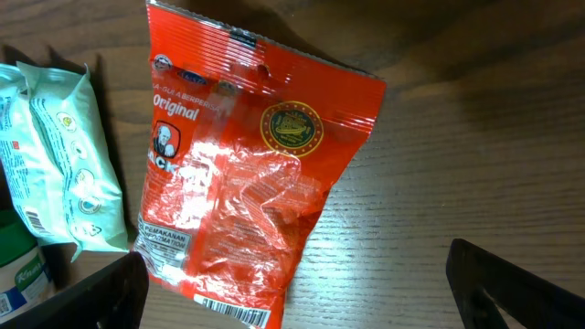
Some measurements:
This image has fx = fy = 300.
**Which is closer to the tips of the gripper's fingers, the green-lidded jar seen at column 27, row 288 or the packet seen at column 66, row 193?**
the packet

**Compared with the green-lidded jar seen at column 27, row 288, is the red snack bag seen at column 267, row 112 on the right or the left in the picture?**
right

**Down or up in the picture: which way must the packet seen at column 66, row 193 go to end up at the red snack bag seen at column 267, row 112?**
up

